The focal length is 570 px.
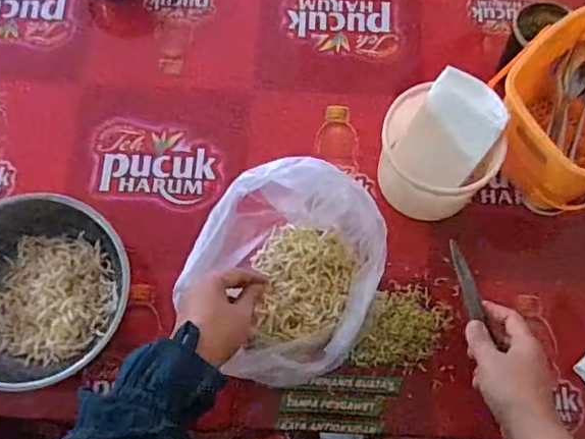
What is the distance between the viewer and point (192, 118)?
71.4 cm

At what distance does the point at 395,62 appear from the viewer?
28.85 inches

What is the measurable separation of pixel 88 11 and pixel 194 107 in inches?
8.10

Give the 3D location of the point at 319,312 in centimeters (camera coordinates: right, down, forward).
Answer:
(2.9, 9.9, 60.3)

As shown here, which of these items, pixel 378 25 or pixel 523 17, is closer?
pixel 523 17

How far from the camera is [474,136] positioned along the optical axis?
1.952ft

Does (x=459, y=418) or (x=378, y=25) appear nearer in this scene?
(x=459, y=418)

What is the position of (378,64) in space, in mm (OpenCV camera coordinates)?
(112, -200, 735)

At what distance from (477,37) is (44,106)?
55.9 cm

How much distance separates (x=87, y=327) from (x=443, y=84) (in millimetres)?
459

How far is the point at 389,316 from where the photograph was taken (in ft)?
2.03

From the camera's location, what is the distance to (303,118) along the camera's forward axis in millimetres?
713

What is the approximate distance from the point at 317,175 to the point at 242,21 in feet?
0.99

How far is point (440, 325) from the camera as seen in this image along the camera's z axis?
61.8 centimetres

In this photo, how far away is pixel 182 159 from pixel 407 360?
1.158 feet

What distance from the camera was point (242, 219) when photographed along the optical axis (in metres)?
0.63

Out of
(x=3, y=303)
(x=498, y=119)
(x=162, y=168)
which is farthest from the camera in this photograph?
(x=162, y=168)

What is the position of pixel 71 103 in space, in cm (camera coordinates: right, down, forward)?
(-27.4, -14.4, 72.0)

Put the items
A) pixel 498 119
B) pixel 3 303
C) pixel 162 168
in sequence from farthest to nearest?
1. pixel 162 168
2. pixel 3 303
3. pixel 498 119

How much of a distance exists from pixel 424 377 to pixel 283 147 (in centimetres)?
31.6

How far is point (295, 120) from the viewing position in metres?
0.71

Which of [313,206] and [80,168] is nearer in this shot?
[313,206]

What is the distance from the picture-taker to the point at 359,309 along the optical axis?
582 millimetres
